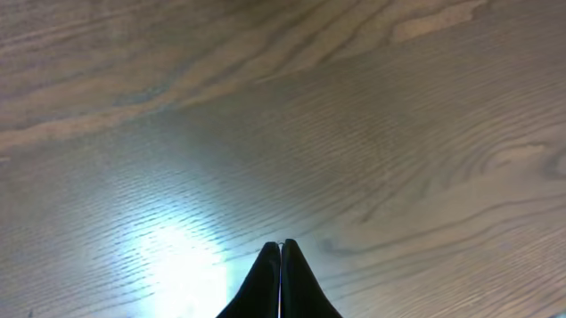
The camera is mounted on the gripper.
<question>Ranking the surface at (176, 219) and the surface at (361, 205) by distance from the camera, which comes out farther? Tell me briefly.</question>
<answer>The surface at (361, 205), I'd say.</answer>
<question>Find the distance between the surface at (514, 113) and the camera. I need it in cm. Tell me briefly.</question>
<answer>It's roughly 34.7 centimeters from the lens.</answer>
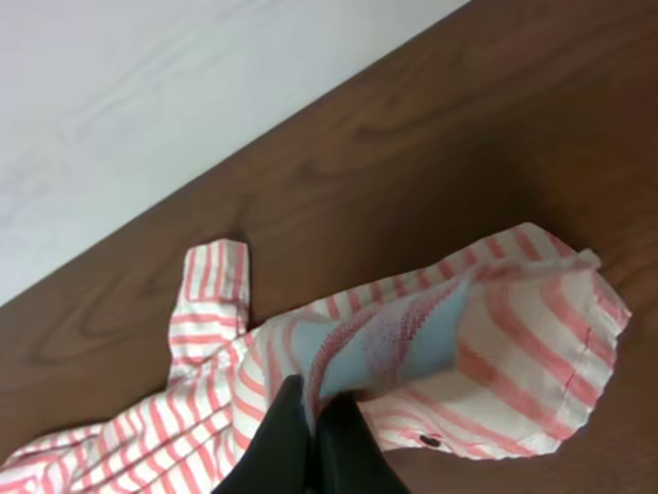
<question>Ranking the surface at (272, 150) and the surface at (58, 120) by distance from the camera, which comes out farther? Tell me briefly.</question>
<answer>The surface at (272, 150), I'd say.</answer>
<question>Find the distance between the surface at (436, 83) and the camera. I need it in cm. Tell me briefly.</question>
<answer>It's roughly 44.3 centimeters from the lens.</answer>
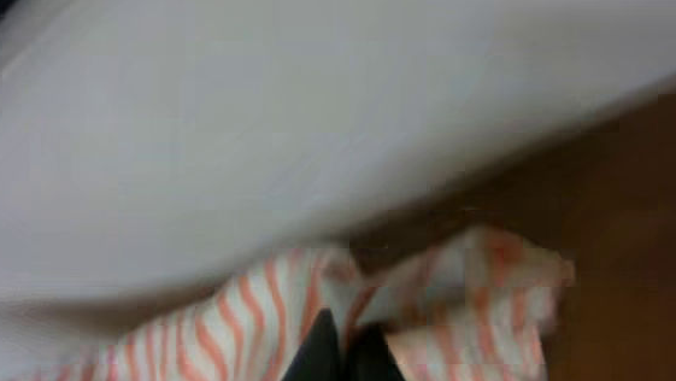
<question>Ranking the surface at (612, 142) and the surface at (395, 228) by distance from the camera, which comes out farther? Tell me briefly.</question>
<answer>The surface at (395, 228), I'd say.</answer>
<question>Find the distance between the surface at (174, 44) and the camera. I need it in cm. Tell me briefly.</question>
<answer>It's roughly 30.5 centimeters from the lens.</answer>
